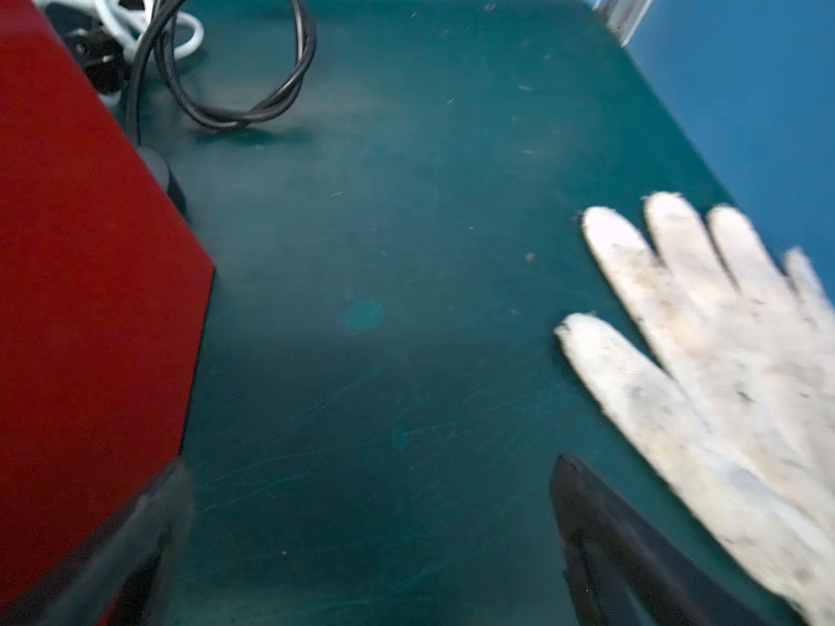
Someone directly behind the camera, looking where it looks, wants to face the glove located at (763,421). Should they turn left or right?
Answer:
Right.
After mirroring the image top-to-bottom, is the red machine located at (17,347) on the right or left side?
Answer:
Left.
